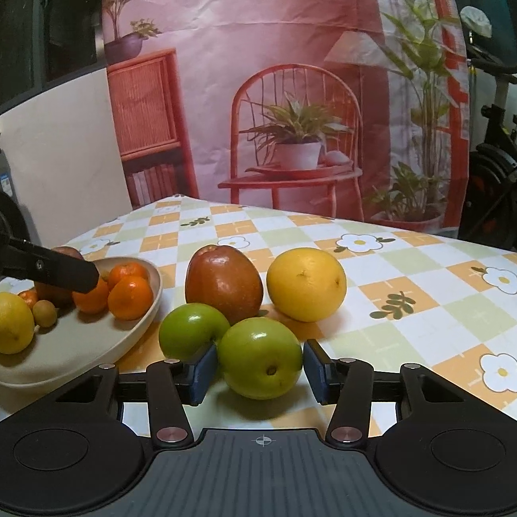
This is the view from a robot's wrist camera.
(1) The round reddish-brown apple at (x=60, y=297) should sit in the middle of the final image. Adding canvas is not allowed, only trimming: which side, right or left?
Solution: right
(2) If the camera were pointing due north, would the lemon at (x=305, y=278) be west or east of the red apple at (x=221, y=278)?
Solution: east
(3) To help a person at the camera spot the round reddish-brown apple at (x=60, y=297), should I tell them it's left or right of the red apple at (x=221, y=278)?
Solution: left
